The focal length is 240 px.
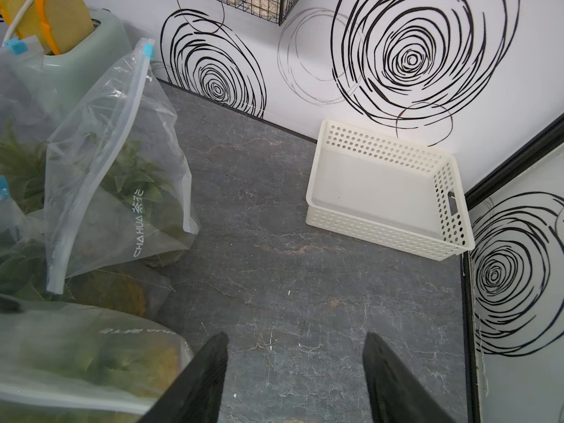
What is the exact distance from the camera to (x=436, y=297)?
18.28 inches

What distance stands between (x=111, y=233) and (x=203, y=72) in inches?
22.72

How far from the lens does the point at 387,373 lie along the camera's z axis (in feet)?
0.23

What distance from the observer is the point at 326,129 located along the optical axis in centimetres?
58.9

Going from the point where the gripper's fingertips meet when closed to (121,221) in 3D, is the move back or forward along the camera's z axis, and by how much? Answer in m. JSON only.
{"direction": "forward", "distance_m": 0.163}

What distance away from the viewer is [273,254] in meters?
0.48

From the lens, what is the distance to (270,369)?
0.38 m

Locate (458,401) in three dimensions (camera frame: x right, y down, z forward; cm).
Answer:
(29.6, 29.6, 37.8)

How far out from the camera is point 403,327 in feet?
1.41

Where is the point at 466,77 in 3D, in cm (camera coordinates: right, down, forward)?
(36.4, -24.7, 44.2)

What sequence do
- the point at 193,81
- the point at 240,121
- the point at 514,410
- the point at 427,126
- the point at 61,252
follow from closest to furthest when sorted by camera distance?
the point at 61,252
the point at 514,410
the point at 427,126
the point at 240,121
the point at 193,81

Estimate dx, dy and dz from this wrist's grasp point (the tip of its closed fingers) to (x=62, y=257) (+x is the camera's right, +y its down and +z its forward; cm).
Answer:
(-18.0, -1.6, 10.3)

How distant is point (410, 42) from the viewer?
43.9 cm

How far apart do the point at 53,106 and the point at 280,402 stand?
48.5 centimetres

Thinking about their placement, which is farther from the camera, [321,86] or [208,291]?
[321,86]

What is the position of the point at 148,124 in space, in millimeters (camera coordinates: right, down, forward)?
(-158, -97, 291)

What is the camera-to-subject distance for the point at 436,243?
0.45 m

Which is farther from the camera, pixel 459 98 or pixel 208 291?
pixel 459 98

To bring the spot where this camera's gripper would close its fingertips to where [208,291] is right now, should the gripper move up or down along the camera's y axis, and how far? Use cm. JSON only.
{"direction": "down", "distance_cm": 8.2}

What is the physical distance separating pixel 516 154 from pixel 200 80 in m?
0.82

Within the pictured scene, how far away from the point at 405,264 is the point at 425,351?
0.15 metres

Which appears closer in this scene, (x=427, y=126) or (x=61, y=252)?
(x=61, y=252)

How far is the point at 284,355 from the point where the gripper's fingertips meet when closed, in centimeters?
34.2

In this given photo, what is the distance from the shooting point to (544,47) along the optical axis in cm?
36.9

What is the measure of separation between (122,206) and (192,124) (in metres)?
0.43

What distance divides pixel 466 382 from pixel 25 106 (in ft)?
2.40

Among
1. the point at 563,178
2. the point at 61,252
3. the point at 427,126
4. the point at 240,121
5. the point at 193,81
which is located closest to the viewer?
the point at 61,252
